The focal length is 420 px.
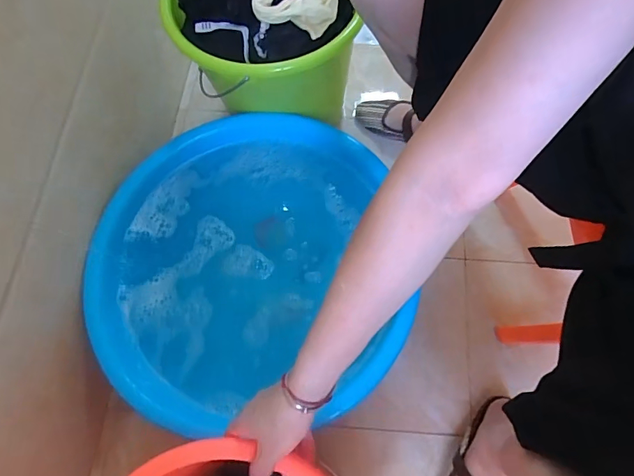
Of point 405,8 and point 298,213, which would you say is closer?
point 405,8

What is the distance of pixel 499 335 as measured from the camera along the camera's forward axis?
0.724m

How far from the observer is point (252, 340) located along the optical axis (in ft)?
2.107

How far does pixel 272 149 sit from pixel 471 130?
51.5 centimetres

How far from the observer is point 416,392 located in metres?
0.716

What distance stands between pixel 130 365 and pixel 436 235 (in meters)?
0.512

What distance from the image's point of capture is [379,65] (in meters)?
0.951

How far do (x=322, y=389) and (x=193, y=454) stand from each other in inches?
6.48

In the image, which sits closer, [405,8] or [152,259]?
[405,8]

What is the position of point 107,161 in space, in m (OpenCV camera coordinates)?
(-0.348, -0.130, 0.713)

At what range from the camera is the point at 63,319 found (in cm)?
64.1

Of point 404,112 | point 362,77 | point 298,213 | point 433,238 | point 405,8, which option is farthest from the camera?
point 362,77

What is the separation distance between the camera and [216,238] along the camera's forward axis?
688mm

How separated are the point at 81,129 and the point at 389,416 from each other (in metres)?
0.674

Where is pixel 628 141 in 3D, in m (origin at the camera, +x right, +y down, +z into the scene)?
(0.215, -0.067, 0.272)

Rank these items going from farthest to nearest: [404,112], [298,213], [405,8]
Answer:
[404,112], [298,213], [405,8]

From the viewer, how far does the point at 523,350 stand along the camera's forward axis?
2.355 feet

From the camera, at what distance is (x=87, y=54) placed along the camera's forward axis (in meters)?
0.642

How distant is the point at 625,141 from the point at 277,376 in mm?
512

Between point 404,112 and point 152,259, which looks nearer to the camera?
point 152,259

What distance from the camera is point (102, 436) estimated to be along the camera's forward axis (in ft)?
2.426

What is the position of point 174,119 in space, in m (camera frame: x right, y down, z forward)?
(-0.303, -0.257, 0.897)

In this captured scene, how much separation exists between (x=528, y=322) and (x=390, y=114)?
1.581ft
